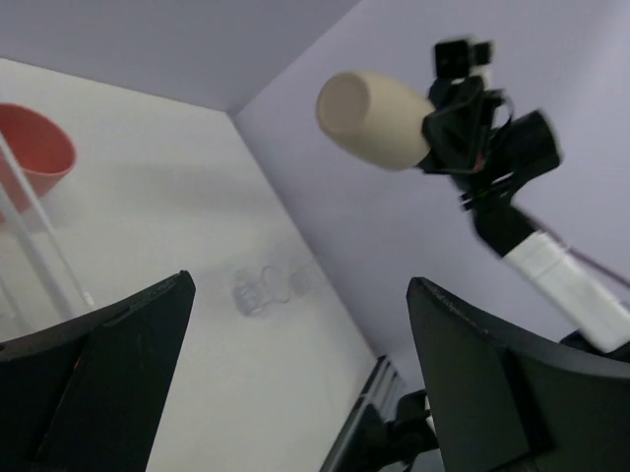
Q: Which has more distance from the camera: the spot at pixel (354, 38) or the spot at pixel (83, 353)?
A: The spot at pixel (354, 38).
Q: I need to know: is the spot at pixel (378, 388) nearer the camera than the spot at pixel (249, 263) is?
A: No.
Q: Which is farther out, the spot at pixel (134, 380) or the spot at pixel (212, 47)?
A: The spot at pixel (212, 47).
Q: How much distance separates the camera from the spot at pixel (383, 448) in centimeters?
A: 61.6 centimetres.
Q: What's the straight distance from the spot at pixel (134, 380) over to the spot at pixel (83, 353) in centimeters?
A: 2.7 centimetres.
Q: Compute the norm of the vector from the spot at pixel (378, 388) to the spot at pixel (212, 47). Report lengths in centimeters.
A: 75.6 centimetres.
